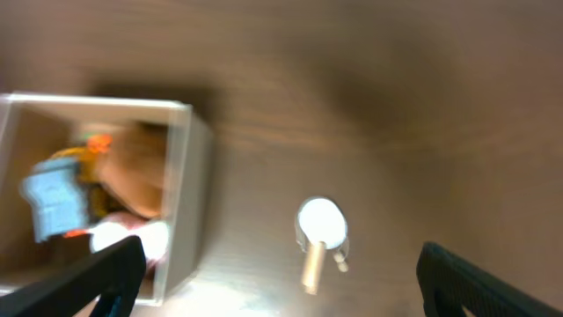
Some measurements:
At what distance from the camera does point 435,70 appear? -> 37.8 centimetres
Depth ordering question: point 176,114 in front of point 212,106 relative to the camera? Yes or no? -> Yes
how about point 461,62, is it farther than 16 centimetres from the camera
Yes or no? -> Yes
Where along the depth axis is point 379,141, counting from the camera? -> 36.6 centimetres
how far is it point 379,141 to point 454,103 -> 11.2 centimetres
